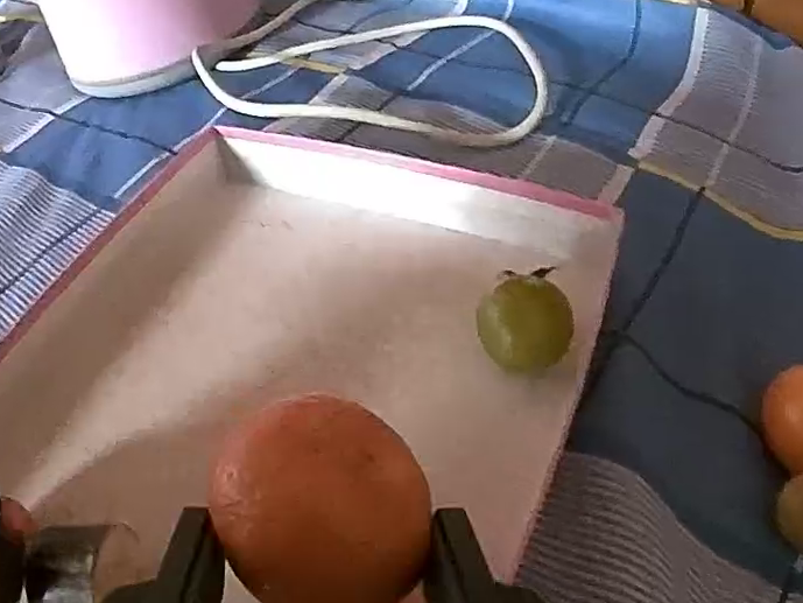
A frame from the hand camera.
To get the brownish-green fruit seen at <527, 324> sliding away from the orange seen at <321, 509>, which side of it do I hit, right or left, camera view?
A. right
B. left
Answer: B
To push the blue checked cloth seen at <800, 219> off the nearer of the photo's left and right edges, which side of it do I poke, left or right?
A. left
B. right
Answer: A
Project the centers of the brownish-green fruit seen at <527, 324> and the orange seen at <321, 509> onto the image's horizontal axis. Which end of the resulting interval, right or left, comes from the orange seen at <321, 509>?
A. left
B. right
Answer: A
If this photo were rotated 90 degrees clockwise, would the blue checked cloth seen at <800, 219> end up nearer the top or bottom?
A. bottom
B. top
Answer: A
